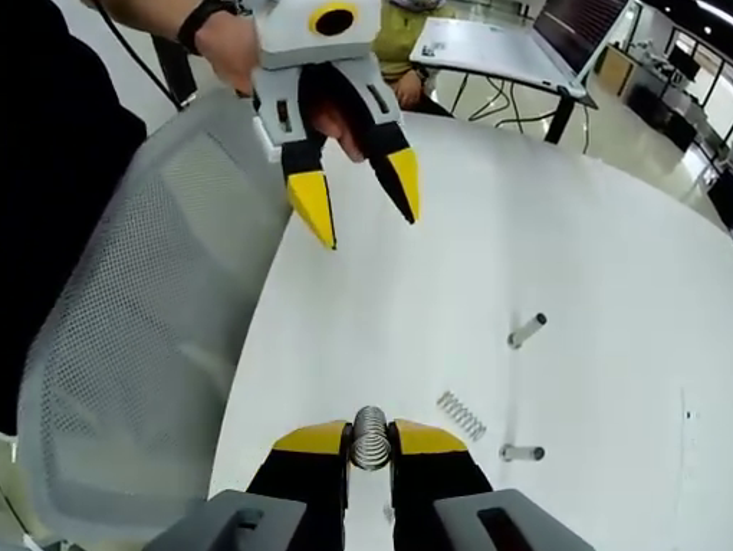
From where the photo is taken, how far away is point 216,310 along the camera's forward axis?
32.8cm

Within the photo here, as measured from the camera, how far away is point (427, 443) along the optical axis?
0.087m

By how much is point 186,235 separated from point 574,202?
0.523 m

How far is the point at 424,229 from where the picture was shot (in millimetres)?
343

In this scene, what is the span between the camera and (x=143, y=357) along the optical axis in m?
0.230

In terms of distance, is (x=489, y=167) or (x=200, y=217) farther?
(x=489, y=167)

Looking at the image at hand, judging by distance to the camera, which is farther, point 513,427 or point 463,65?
point 463,65

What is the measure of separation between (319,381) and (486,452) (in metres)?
0.163

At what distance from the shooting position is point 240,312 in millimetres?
361

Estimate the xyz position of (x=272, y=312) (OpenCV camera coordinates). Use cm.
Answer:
(-9.3, 3.6, 29.0)

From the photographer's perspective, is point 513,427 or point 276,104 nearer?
point 276,104

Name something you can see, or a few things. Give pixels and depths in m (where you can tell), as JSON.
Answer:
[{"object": "grey mesh chair", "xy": [135, 328]}, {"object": "spring", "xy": [370, 438], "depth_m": 0.105}]

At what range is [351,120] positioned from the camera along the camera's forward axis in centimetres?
20.0

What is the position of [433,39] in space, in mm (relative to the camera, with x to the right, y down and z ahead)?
(110, -395, 387)

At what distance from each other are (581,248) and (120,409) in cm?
55.9

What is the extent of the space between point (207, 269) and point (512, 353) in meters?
0.337

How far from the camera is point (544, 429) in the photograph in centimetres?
22.6

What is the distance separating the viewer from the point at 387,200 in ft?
1.202
